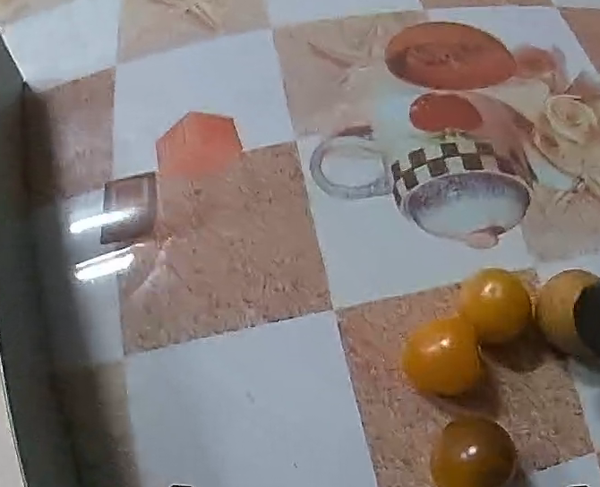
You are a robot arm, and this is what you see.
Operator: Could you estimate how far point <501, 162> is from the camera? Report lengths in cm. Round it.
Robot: about 18 cm
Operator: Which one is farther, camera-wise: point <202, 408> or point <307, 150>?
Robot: point <307, 150>
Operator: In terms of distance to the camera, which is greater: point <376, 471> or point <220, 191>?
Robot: point <220, 191>
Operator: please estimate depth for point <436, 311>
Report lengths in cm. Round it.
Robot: about 16 cm
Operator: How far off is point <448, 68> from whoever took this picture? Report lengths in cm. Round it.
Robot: about 21 cm
